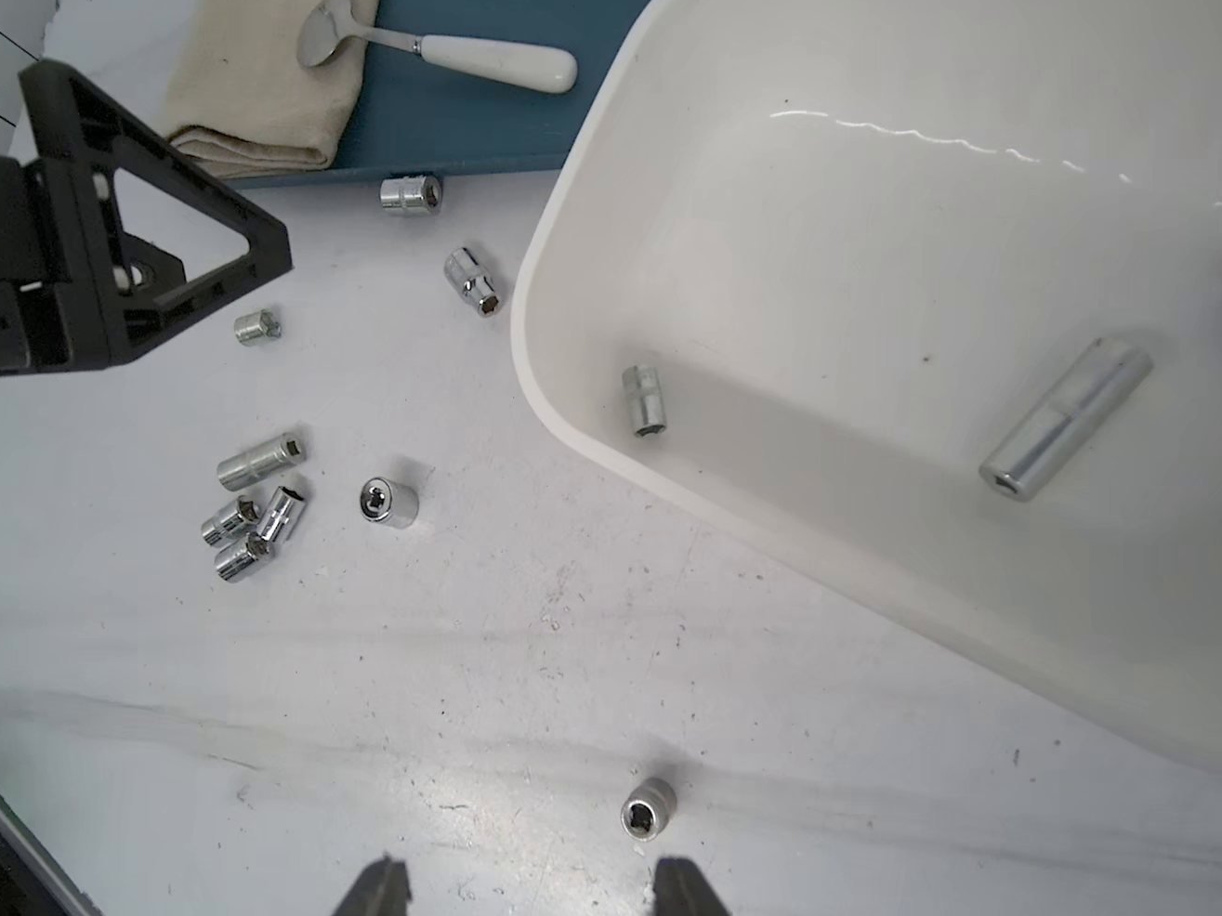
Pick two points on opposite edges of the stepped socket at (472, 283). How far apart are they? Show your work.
Physical size ≈ 3.3 cm
Edges: (450, 252), (493, 312)
Size in the image = √((493 − 450)² + (312 − 252)²) = 74 px
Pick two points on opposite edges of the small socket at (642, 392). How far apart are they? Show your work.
Physical size ≈ 2.7 cm
Edges: (637, 365), (650, 434)
Size in the image = √((650 − 637)² + (434 − 365)²) = 70 px
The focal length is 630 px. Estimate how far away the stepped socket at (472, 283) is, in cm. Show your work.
Depth = focal length × physical size ÷ size in the image = 630 × 3.3 ÷ 74 = 28.1 cm
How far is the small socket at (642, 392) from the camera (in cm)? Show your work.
Depth = focal length × physical size ÷ size in the image = 630 × 2.7 ÷ 70 = 24.3 cm
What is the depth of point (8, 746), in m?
0.409
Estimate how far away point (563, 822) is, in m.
0.253
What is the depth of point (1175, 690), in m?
0.180
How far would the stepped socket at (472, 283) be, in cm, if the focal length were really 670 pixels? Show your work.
Depth = focal length × physical size ÷ size in the image = 670 × 3.3 ÷ 74 = 29.9 cm
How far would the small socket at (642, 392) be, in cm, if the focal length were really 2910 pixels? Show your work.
Depth = focal length × physical size ÷ size in the image = 2910 × 2.7 ÷ 70 = 112.2 cm
